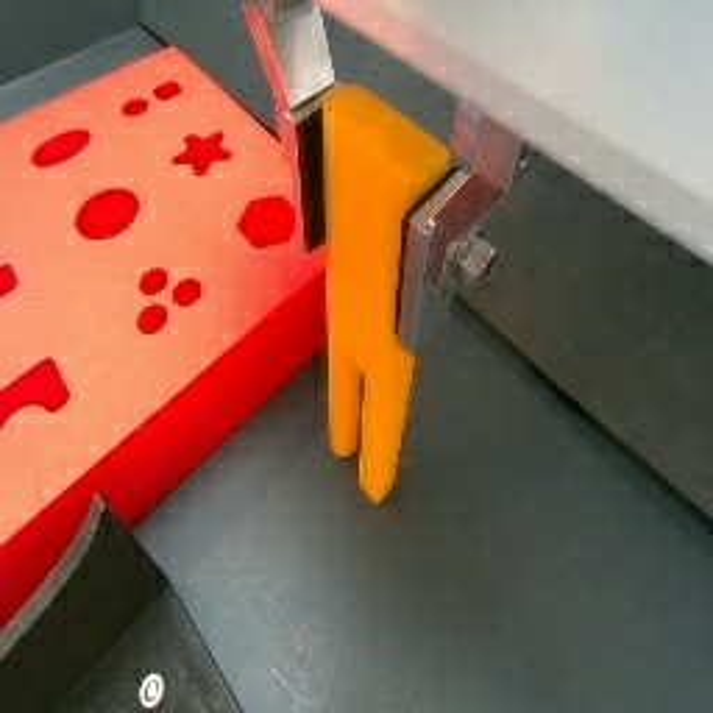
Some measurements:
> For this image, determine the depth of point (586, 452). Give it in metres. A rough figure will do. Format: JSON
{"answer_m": 0.24}
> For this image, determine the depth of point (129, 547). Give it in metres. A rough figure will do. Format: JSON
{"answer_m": 0.17}
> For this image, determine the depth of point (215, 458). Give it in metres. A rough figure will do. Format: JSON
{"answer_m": 0.24}
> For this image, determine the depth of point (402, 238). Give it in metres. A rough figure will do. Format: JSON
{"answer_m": 0.12}
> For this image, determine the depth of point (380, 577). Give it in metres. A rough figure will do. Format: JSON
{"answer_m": 0.21}
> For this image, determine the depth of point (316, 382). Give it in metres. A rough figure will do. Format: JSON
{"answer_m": 0.26}
